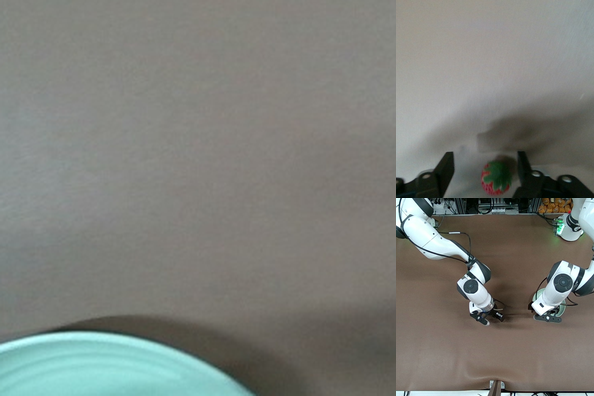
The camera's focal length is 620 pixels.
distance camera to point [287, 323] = 10 inches
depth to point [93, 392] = 10 inches
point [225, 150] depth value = 10 inches
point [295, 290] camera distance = 10 inches
